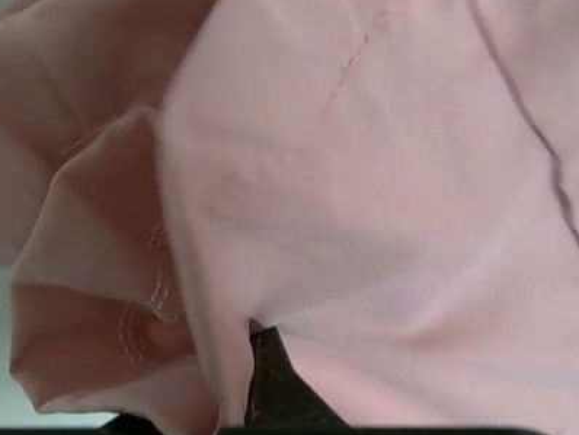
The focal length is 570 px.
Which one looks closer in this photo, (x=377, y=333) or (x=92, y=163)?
(x=92, y=163)

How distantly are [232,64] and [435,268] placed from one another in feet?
0.293

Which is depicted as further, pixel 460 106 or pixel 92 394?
pixel 460 106

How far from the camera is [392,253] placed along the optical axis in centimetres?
16.9

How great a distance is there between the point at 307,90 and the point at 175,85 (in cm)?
3.7

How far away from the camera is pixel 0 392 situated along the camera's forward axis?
14.9cm

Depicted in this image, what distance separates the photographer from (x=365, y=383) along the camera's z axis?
0.599 ft

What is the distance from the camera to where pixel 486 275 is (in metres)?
0.192

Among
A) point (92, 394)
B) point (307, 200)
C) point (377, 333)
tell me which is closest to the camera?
point (92, 394)

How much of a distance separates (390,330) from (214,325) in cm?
7.2

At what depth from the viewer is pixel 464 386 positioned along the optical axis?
20.3 centimetres

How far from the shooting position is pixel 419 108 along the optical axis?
0.167 metres

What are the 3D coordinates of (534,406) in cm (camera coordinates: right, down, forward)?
(9.7, 7.5, 22.3)

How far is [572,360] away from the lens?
0.223m

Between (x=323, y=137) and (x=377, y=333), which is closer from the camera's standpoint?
(x=323, y=137)

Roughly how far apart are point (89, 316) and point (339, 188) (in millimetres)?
74

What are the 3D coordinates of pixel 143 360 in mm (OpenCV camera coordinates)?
(-35, 35, 135)

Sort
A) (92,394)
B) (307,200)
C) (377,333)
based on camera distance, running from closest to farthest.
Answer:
1. (92,394)
2. (307,200)
3. (377,333)

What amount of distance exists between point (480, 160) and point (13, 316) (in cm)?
13.9

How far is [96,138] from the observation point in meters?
0.129

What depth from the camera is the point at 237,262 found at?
146mm

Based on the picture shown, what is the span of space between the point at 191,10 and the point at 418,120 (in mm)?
73

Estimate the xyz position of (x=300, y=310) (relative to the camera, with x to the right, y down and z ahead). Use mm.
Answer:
(3, 27, 163)
